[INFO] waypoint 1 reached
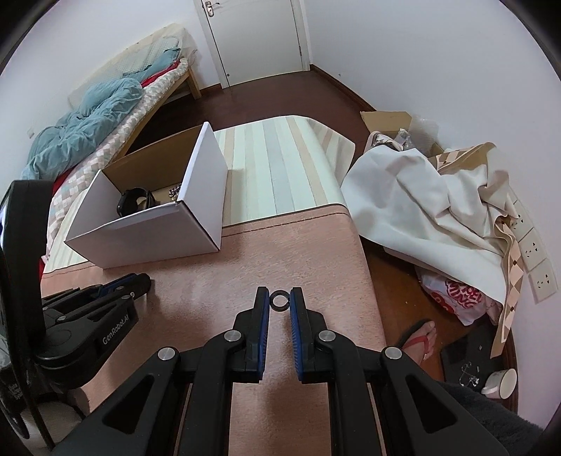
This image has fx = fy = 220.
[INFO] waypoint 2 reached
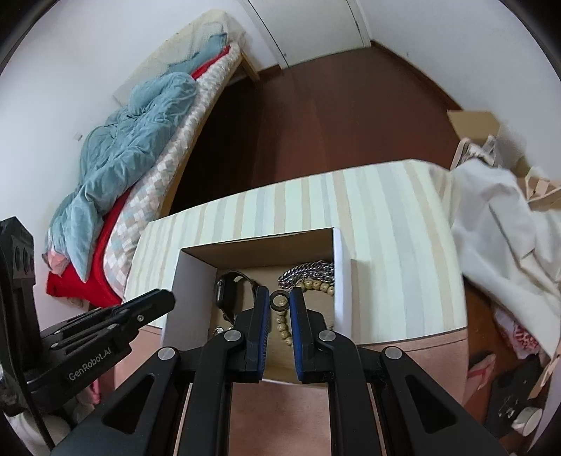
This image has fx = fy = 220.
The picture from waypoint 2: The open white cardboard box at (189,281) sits 238 mm from the camera.
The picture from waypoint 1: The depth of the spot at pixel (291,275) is 171 mm.
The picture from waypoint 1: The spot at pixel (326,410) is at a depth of 111 mm.
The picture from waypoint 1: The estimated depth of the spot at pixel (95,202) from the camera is 204 mm.
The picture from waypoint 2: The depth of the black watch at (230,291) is 243 mm.
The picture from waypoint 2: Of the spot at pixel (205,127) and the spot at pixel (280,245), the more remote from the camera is the spot at pixel (205,127).
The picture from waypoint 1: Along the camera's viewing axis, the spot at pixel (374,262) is 613 mm out.
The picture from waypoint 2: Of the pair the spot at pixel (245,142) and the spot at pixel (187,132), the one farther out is the spot at pixel (245,142).
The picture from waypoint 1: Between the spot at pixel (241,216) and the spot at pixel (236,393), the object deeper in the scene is the spot at pixel (241,216).
